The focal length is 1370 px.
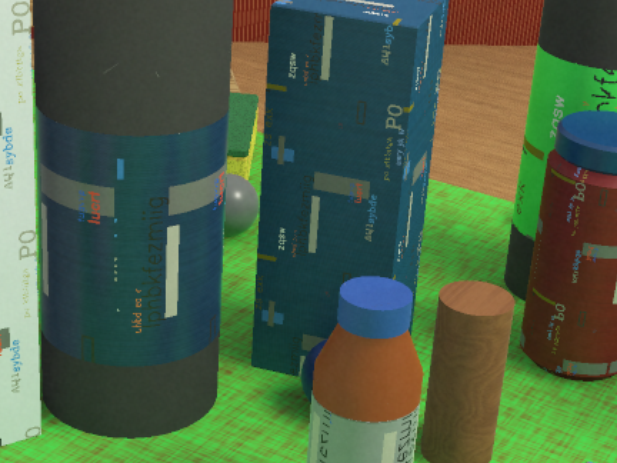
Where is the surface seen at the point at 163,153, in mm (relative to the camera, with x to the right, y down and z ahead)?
(-63, -34, 601)

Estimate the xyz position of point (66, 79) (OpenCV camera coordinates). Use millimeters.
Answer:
(-103, -65, 590)

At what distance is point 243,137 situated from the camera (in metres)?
0.944

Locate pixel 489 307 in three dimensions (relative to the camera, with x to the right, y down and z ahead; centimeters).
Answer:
(8.2, 3.5, 62.2)

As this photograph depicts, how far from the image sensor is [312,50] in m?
0.646

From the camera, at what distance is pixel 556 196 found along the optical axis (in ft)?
2.301

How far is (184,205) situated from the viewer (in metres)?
0.617

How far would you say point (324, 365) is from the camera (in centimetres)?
56.3

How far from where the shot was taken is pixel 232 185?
85.0 cm

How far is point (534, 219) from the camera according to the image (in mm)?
795

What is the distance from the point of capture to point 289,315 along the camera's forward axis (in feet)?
2.318

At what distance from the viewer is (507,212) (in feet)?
3.068
